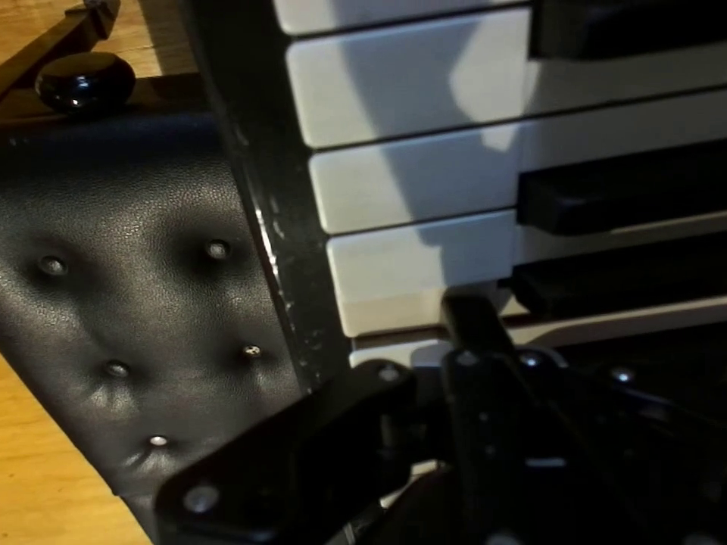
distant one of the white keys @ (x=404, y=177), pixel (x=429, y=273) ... Pixel (x=429, y=273).
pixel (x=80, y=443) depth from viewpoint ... 66 centimetres.
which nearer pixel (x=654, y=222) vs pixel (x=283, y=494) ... Pixel (x=283, y=494).
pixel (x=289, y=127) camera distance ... 14 centimetres.
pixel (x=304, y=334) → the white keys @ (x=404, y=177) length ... 8 centimetres.
